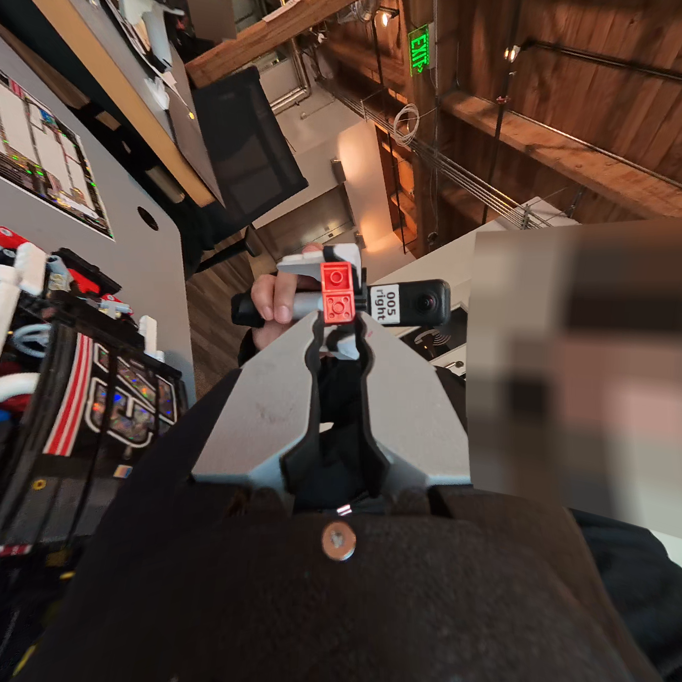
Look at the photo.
The camera is separated from pixel (255, 202) by 121.8 centimeters.
The camera is separated from pixel (0, 187) by 20.9 centimeters.
The camera is separated from pixel (537, 608) by 4.3 centimeters.
The camera is separated from pixel (10, 577) by 8.2 centimeters.
The camera is separated from pixel (57, 394) by 10.5 centimeters.
